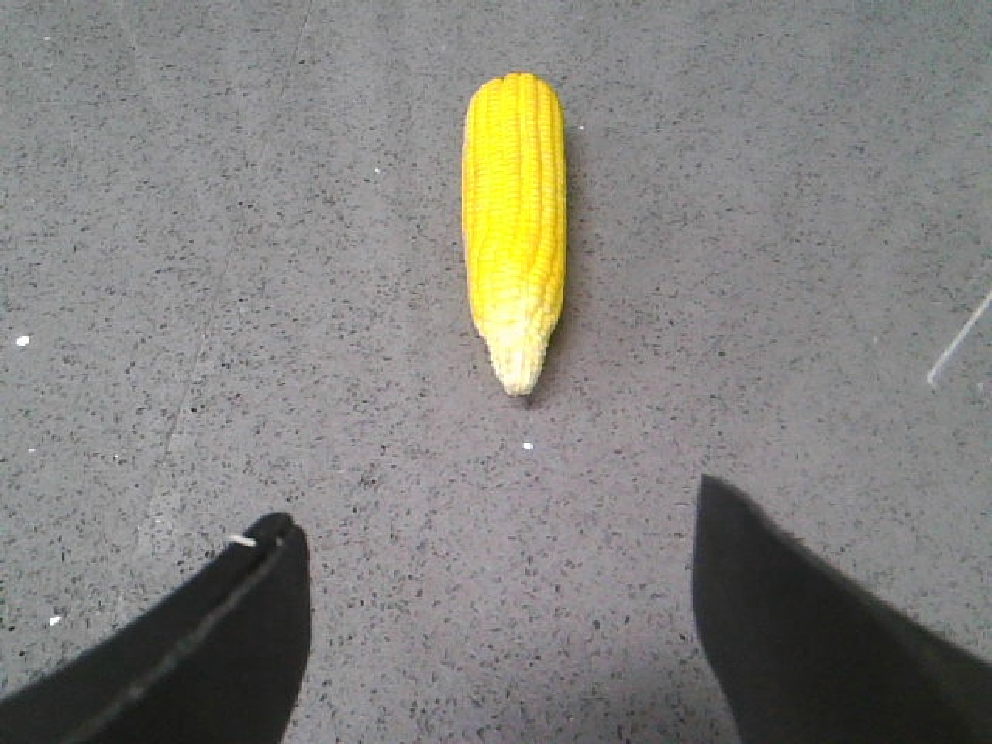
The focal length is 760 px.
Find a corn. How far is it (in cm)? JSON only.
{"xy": [515, 123], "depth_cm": 37.0}
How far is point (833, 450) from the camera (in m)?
0.32
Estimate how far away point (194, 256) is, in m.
0.38
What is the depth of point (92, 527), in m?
0.29
